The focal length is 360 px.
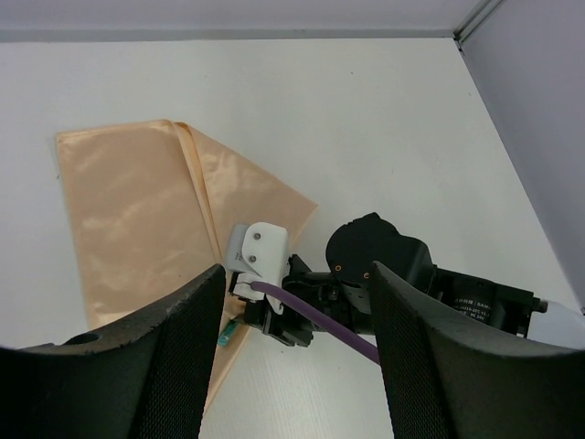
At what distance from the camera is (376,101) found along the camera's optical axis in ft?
2.13

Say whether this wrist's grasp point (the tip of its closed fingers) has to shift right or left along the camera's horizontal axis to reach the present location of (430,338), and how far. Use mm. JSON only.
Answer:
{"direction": "right", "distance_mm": 31}

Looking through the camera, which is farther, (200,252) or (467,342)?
(200,252)

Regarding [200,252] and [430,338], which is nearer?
[430,338]

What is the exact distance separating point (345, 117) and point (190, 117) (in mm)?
257

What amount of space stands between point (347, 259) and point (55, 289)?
1.160 feet

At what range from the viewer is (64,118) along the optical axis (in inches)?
18.42

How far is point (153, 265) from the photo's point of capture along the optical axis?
0.45 m

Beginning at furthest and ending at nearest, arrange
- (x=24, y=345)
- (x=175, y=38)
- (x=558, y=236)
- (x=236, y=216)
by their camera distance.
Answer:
(x=558, y=236) → (x=175, y=38) → (x=236, y=216) → (x=24, y=345)

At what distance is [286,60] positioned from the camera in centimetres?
61.1

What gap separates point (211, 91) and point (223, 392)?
42.4cm

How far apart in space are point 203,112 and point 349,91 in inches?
10.36

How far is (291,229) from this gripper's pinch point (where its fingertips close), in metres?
0.37

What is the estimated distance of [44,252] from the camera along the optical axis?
415 mm

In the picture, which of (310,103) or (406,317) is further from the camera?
(310,103)

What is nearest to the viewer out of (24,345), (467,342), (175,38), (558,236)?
(467,342)

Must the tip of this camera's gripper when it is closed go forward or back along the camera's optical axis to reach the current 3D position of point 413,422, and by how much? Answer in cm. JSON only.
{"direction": "back", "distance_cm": 5.8}

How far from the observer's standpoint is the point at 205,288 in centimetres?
11.6

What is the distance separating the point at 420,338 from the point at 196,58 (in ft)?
1.91

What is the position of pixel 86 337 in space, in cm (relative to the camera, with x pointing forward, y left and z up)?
(7.6, 4.5, -2.5)

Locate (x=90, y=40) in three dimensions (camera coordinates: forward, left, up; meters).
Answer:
(0.516, 0.301, 0.263)

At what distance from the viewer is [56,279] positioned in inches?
16.17

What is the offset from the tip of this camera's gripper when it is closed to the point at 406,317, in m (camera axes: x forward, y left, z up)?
(-0.053, -0.031, -0.007)

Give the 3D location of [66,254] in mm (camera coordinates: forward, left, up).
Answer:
(421, 274, -39)

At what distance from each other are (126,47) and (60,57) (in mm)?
88

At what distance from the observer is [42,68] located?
0.48 m

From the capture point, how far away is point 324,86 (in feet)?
2.03
